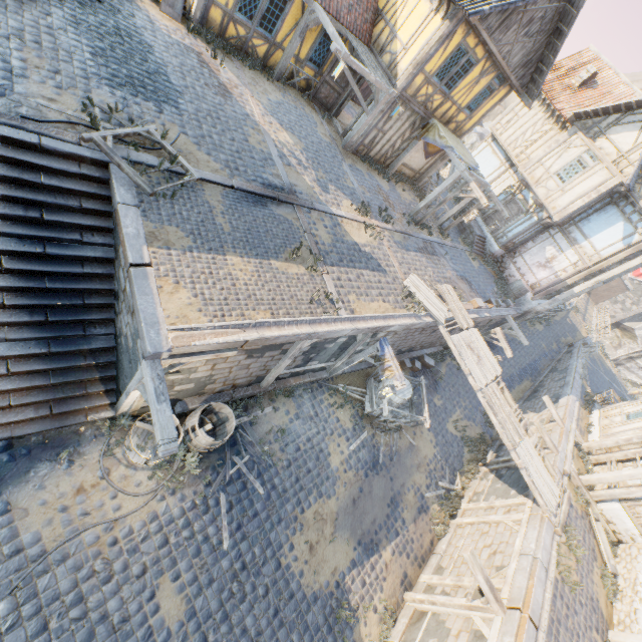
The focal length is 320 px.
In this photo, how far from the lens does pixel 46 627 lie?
5281mm

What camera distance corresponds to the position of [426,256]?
47.4 feet

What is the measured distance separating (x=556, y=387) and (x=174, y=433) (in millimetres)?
22319

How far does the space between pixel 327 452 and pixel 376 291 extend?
5.39 meters

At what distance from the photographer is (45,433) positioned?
638cm

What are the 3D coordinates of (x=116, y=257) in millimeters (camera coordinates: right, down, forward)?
(-4136, -1291, 6504)

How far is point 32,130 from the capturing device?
560 cm

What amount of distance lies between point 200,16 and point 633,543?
24.1m

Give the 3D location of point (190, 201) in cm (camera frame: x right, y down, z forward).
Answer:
(-295, -270, 723)

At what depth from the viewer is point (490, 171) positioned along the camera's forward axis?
21.9 metres

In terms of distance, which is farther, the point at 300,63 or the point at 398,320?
the point at 300,63

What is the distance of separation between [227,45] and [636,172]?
61.7ft

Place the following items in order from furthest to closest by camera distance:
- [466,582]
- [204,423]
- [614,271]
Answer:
[614,271], [466,582], [204,423]

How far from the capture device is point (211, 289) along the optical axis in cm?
644

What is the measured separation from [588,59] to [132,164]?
26247 mm

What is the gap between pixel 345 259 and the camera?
1007 centimetres

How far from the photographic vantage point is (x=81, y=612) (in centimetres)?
558

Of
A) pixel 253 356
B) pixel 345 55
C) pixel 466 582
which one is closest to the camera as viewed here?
pixel 253 356

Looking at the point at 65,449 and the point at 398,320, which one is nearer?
the point at 65,449

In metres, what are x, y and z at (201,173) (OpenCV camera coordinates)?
(-2.90, -3.58, 7.76)

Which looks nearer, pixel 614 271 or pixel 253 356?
pixel 253 356

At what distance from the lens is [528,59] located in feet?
43.3

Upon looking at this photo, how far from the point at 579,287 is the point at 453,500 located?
13.7 metres
